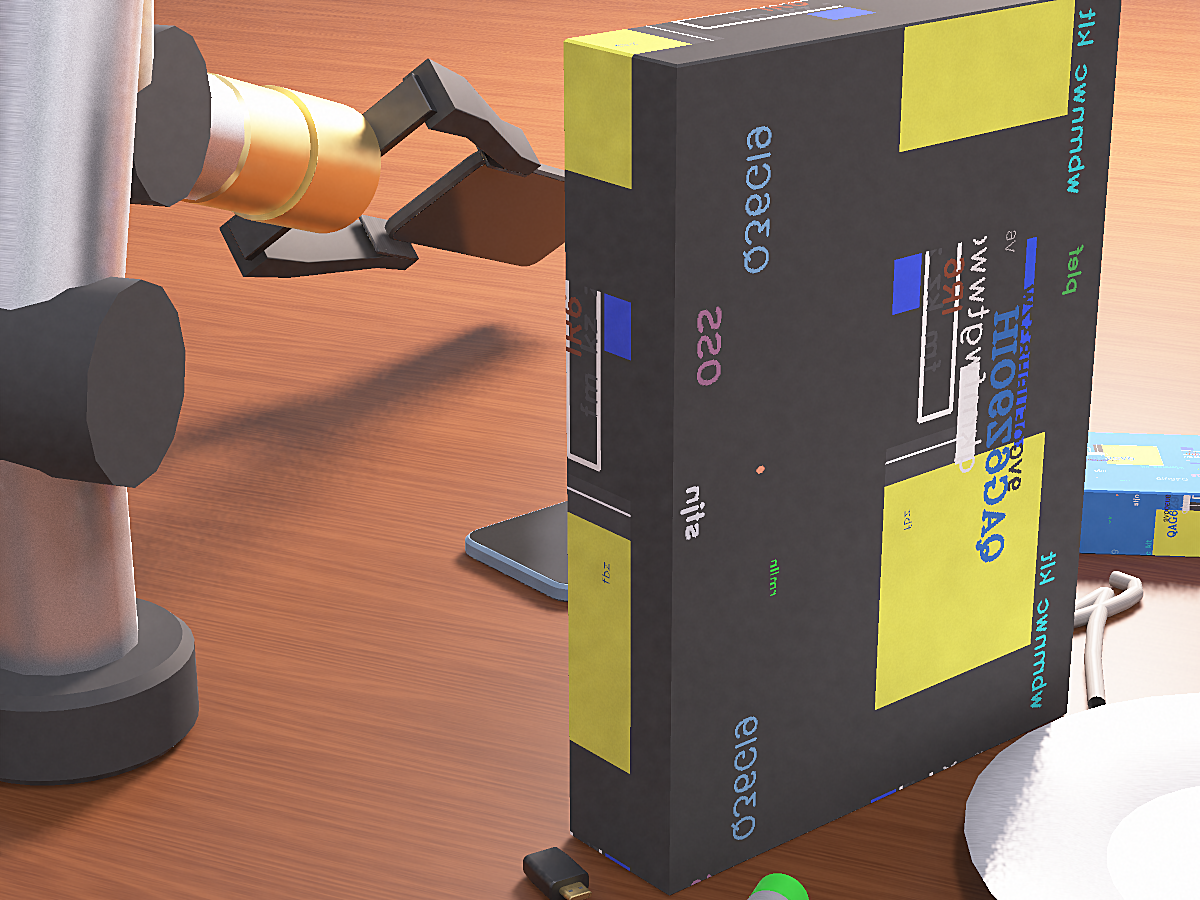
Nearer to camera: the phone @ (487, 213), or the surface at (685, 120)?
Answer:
the surface at (685, 120)
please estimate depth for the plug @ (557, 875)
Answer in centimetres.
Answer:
75.1 cm
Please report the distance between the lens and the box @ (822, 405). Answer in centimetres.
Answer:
73.5 cm
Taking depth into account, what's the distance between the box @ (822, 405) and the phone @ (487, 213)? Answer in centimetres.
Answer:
51.9 cm
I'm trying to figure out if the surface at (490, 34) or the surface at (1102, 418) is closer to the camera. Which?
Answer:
the surface at (1102, 418)
